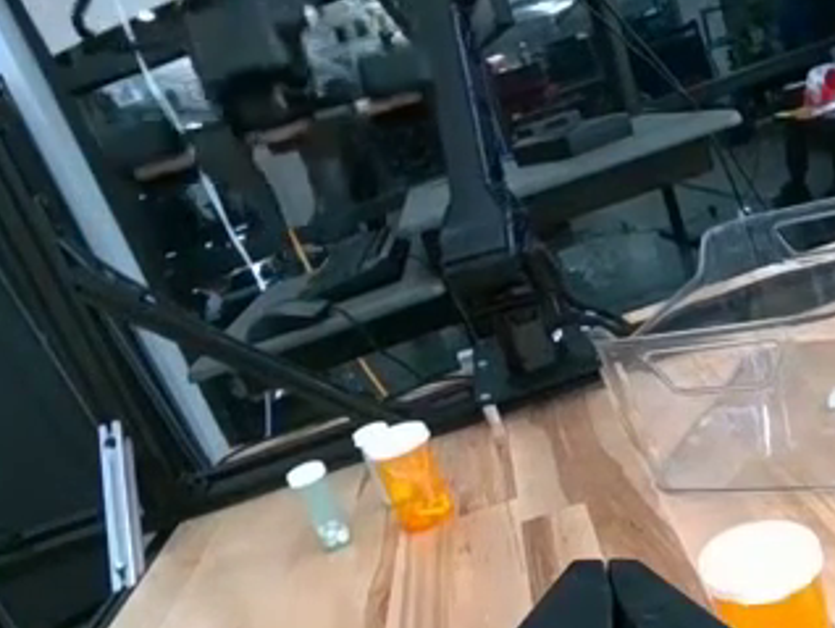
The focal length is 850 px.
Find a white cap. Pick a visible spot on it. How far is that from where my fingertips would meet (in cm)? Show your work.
Where the fingertips would meet: at (617, 589), depth ≈ 10.9 cm
White cap: at (760, 560), depth ≈ 31.8 cm
Ahead = object depth − fingertip depth = 31.8 − 10.9 = 20.9 cm
Right of the fingertips ≈ 7.4 cm
Down from the fingertips ≈ 2.5 cm
Distance = √(ahead² + right² + down²) = √(20.9² + 7.4² + 2.5²) = 22.3 cm
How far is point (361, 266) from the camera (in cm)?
121.2
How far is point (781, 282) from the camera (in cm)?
62.9
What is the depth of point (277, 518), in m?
0.700
